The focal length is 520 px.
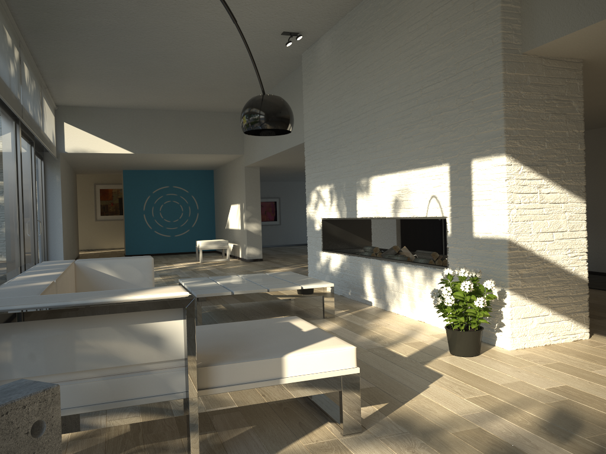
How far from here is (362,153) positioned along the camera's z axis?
534cm

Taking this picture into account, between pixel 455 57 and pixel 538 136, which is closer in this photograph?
pixel 538 136

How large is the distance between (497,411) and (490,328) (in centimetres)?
126

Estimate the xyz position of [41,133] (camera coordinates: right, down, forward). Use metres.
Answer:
(-3.75, -1.24, 7.53)

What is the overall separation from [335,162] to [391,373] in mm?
3337

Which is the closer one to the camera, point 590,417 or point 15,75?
point 590,417

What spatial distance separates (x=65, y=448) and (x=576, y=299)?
3.24m

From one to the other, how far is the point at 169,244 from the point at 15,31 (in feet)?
27.5

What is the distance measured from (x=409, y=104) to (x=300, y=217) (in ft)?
37.8

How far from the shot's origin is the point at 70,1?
504 cm

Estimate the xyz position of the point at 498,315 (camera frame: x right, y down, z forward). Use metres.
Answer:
(1.31, 0.64, 3.52)

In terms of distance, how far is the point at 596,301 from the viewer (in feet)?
16.8

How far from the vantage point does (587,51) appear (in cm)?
346

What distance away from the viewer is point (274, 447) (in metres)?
2.10

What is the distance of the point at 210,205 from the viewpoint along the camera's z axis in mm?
13913

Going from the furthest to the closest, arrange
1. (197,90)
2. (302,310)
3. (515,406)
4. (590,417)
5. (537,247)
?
1. (197,90)
2. (302,310)
3. (537,247)
4. (515,406)
5. (590,417)

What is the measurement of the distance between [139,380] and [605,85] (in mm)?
4412

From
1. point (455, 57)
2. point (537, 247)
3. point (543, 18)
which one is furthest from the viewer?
point (455, 57)

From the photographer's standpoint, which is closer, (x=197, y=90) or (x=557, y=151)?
(x=557, y=151)

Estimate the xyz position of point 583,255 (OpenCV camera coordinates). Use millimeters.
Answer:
(1955, 247, 3654)

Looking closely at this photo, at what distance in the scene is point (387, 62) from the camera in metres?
4.80

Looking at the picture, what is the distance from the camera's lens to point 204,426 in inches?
92.0

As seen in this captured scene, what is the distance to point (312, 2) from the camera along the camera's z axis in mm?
5232
